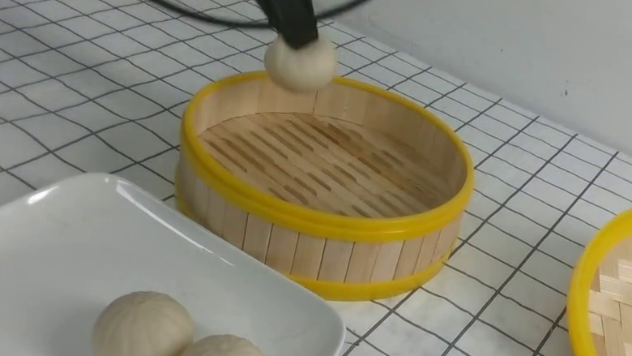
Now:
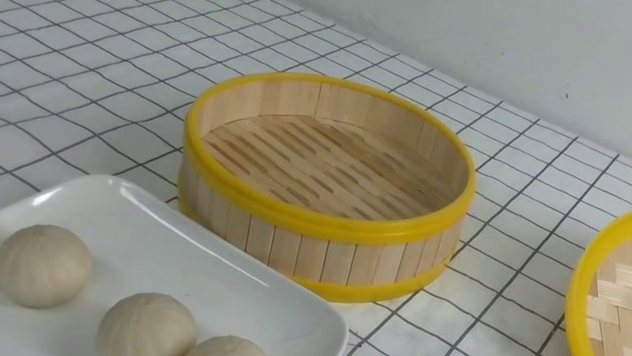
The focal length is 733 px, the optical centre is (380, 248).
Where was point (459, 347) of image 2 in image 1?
[456, 345]
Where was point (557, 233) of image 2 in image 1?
[556, 231]
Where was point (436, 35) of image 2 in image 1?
[435, 32]
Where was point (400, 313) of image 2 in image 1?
[398, 311]
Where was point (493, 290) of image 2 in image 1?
[491, 288]
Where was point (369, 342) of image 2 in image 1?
[367, 340]
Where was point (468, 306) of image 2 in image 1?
[466, 304]
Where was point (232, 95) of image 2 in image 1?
[230, 92]
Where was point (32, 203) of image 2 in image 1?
[28, 201]
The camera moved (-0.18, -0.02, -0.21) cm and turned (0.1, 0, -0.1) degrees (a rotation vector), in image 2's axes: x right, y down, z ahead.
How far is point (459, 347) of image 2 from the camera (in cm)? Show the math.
Same point in image 1: (456, 345)
Lens distortion: small
With the camera's turn undone = (456, 345) rotated by (-0.1, 0, 0.1) degrees = (456, 346)
Disparity in x = 456 - 459 = -3 px, too small to triangulate
Depth ~ 49.2 cm
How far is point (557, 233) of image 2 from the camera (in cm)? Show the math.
Same point in image 1: (556, 231)
Lens distortion: small
With the camera's turn undone = (556, 231) rotated by (-0.1, 0, 0.1) degrees = (556, 233)
Disparity in x = 556 - 557 = -1 px, too small to triangulate
Depth ~ 64.2 cm
